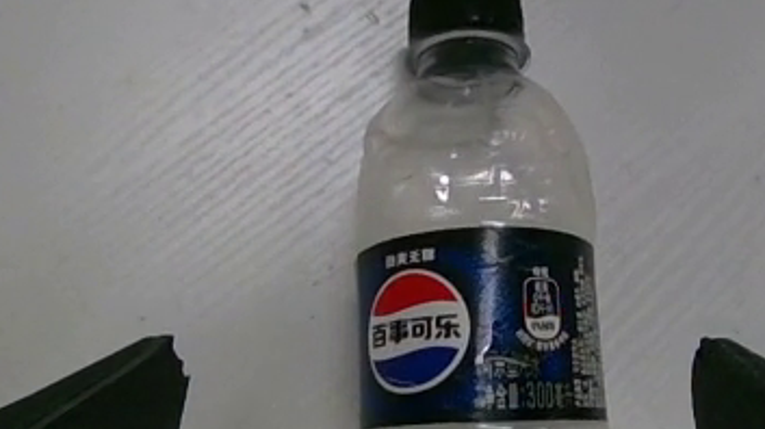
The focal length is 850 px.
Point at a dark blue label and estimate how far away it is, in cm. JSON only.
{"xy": [477, 317], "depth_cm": 17.3}
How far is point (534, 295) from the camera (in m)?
0.18
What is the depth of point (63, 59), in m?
0.22
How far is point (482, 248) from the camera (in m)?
0.18
